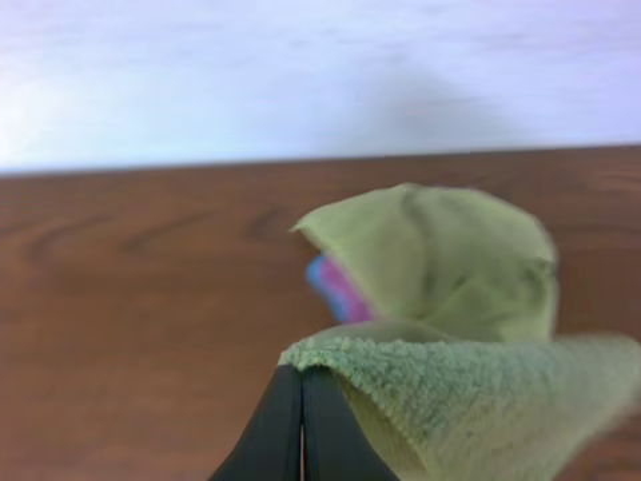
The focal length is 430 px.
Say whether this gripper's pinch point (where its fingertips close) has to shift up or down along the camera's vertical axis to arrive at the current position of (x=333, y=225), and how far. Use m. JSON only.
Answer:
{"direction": "up", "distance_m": 0.049}

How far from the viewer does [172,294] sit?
43.3 cm

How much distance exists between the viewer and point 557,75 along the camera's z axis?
45.7 cm

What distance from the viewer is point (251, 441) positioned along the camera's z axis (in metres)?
0.065

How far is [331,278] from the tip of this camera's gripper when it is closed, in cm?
31.1

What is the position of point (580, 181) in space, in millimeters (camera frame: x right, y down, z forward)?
(290, -67, 499)

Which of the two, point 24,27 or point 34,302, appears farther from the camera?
point 34,302

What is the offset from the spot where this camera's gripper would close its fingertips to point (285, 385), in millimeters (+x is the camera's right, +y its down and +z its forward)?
(-1, -6, -11)

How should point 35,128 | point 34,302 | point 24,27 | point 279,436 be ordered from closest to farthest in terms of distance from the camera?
point 279,436
point 24,27
point 34,302
point 35,128

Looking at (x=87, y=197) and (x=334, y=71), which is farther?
(x=87, y=197)

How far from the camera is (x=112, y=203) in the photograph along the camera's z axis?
48.5cm

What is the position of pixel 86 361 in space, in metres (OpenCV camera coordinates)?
(-0.225, 0.116, 0.401)

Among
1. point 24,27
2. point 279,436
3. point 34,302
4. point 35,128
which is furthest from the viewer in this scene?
point 35,128

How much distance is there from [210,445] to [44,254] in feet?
0.903

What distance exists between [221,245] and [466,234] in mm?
247

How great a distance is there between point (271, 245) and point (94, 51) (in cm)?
25.4

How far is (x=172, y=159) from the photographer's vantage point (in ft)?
1.679

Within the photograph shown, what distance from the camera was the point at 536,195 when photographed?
490 millimetres

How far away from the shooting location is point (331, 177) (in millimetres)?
501

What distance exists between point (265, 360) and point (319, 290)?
8.6cm

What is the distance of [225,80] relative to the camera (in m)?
0.433

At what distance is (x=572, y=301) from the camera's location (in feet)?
1.416

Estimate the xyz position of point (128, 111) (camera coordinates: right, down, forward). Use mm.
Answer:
(-206, -139, 452)

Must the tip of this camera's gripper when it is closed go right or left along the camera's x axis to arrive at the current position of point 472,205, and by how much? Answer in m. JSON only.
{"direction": "right", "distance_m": 0.150}

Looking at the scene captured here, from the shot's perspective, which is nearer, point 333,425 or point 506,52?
point 333,425

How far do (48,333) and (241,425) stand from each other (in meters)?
0.215

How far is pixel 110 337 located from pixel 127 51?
10.85 inches
